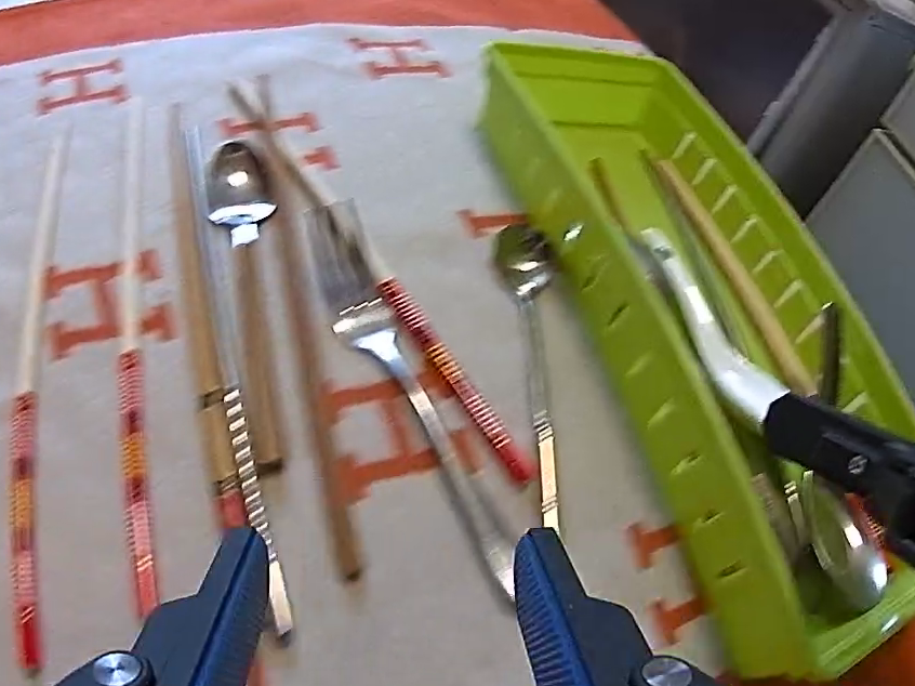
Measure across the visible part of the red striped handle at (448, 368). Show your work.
Real span ≈ 9.2 cm
Endpoints: (385, 278), (529, 481)
Apparent span = √((529 - 385)² + (481 - 278)²) = 249 px
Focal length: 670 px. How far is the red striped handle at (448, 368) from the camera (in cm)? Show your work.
Distance = focal length × real span / apparent span = 670 × 9.2 / 249 = 24.8 cm
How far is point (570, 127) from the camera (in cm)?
33.5
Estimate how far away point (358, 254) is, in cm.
25.7
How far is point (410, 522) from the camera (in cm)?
20.7
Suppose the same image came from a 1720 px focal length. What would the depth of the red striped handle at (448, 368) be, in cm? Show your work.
Distance = focal length × real span / apparent span = 1720 × 9.2 / 249 = 63.6 cm
